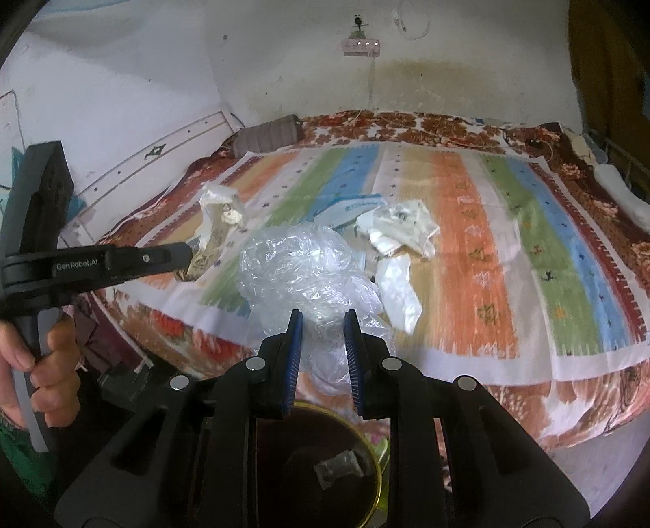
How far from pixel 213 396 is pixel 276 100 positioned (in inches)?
60.03

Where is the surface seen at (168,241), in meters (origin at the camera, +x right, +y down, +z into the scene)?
(-0.441, -0.046, 0.618)

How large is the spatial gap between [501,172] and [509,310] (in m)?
0.568

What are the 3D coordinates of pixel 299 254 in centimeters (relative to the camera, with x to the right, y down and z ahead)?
(-1.2, -0.1, 13.3)

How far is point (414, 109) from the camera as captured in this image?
100.6cm

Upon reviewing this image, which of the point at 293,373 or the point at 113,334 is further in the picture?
the point at 113,334

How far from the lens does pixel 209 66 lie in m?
1.136

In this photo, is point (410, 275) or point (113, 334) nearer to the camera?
point (410, 275)

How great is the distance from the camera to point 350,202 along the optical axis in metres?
0.540

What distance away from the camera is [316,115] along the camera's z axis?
122.6cm

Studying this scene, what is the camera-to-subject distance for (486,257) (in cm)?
38.2

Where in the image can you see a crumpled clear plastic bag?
(301,268)

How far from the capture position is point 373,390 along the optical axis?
6.9 centimetres

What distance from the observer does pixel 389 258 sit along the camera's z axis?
42.2cm

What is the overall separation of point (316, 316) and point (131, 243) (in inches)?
32.15

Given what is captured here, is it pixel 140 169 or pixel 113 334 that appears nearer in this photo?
pixel 113 334

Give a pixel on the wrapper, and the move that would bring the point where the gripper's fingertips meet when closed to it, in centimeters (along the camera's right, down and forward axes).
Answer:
(215,232), offset (-7.6, -5.4, 3.4)

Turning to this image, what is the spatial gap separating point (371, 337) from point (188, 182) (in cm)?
114.6

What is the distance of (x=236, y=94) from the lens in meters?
1.271
